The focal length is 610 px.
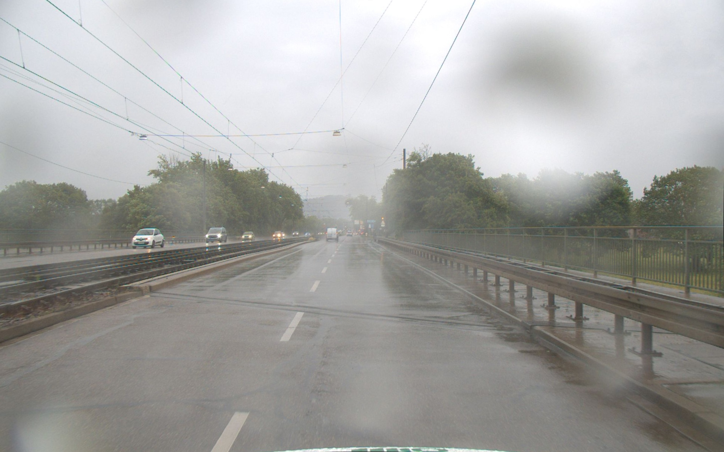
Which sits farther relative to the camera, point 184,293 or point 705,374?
point 184,293

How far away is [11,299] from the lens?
12.1 metres

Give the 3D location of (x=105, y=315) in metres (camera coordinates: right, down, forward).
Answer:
(-4.51, 1.53, 10.46)

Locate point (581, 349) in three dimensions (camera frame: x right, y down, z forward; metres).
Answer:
(2.57, 1.46, 7.34)

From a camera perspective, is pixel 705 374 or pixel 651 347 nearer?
pixel 705 374

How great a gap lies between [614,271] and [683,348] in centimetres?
953

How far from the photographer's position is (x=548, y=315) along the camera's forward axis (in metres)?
10.2

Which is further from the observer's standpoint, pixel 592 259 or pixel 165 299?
pixel 592 259

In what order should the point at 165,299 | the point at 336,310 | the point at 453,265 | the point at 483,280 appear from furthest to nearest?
the point at 453,265, the point at 483,280, the point at 165,299, the point at 336,310

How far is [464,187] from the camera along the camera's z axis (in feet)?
235

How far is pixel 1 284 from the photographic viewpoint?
583 inches

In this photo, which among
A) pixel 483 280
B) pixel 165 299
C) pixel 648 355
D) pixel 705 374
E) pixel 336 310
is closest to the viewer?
pixel 705 374

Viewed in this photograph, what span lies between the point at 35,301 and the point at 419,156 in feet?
221

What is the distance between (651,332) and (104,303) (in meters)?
9.50

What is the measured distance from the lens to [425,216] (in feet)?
229

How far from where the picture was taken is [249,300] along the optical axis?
1290cm

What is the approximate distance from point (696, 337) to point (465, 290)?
8.65 meters

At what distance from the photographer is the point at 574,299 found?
8989mm

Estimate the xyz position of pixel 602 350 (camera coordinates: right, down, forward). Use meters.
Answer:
(2.77, 1.44, 7.20)

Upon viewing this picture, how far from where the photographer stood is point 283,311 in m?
11.2

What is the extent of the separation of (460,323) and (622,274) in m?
7.69

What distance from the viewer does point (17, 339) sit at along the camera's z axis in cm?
791

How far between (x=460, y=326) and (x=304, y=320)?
2.58m
